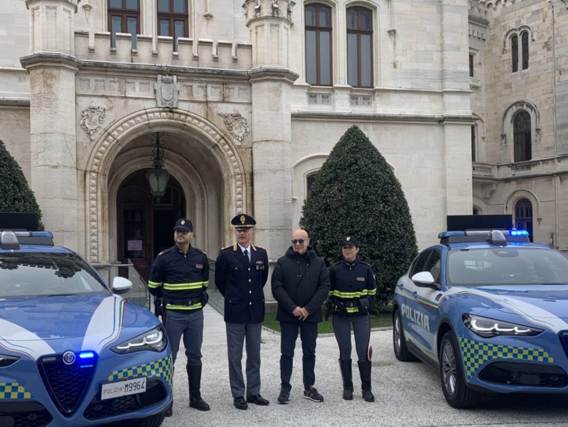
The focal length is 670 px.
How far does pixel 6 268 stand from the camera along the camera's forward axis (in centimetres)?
644

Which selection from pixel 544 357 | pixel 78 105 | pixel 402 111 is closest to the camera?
pixel 544 357

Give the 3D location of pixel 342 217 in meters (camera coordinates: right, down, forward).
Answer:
(1.26, 0.09, 14.49)

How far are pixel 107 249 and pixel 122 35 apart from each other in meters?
4.63

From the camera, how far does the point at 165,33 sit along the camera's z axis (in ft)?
59.9

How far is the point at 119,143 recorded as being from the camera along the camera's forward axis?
14.5 m

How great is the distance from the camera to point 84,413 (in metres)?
4.86

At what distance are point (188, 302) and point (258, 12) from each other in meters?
10.0

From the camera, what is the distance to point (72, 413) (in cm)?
483

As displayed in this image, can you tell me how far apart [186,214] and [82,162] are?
574 centimetres

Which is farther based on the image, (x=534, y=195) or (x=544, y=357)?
(x=534, y=195)

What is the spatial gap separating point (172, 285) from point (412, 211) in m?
13.6

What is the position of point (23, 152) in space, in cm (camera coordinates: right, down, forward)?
(-643, -151, 1655)

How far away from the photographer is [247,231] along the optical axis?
23.6ft

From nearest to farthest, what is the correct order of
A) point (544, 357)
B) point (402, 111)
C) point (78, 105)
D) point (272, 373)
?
point (544, 357), point (272, 373), point (78, 105), point (402, 111)

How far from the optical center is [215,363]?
30.6 feet

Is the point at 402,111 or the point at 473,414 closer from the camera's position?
the point at 473,414

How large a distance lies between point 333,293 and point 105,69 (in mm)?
9163

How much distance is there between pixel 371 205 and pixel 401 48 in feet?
23.1

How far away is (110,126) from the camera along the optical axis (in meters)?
14.3

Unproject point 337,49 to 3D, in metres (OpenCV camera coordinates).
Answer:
(1.54, -4.67, 19.29)

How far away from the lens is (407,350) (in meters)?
9.05

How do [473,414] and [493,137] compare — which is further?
[493,137]
